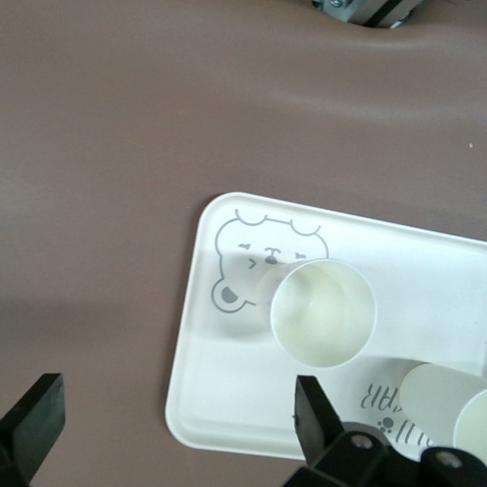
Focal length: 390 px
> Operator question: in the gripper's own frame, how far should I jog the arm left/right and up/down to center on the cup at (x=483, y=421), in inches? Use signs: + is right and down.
[9.5, 3.8]
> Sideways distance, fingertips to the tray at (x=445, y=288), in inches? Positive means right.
9.3
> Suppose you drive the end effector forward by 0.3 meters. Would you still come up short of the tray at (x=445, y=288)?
No.
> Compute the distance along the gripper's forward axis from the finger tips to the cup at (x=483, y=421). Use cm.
15.2
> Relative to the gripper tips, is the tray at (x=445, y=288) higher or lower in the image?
Higher.
